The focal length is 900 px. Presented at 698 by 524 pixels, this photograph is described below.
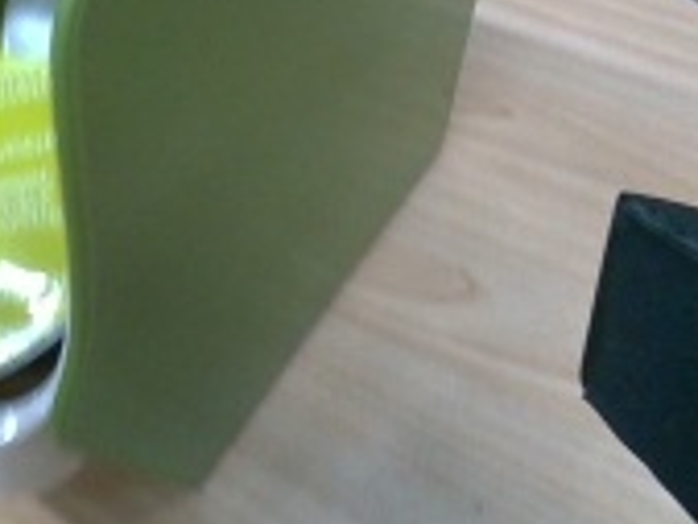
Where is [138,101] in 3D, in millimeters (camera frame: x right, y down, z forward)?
(-22, -17, 93)

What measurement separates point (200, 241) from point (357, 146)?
5.9 centimetres

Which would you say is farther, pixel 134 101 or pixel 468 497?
pixel 468 497

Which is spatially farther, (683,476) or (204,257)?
(204,257)

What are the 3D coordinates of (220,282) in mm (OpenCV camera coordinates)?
(-20, 3, 139)

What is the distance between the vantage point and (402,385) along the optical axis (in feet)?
0.66

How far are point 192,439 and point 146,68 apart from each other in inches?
3.42

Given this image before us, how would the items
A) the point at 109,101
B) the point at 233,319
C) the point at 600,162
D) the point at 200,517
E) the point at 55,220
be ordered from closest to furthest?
the point at 109,101, the point at 55,220, the point at 233,319, the point at 200,517, the point at 600,162

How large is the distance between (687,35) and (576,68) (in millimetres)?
40

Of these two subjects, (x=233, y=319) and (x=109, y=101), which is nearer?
(x=109, y=101)

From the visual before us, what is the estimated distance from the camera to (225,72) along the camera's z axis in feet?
0.36

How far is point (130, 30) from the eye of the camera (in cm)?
8.5

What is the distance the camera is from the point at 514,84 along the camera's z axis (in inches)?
10.70

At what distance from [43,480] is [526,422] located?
10.8cm

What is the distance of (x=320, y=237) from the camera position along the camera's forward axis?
17.9 centimetres

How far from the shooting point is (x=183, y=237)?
0.389ft

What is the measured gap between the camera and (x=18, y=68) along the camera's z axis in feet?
0.42

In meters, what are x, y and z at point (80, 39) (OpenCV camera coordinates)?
(-0.024, -0.020, 0.078)

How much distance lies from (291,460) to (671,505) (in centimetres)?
7.2

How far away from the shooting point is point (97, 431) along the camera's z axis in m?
0.12

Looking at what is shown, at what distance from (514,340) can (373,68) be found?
0.08m

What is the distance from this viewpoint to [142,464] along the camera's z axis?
0.465 feet

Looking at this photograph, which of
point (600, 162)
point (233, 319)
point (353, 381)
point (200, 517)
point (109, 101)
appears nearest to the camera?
point (109, 101)
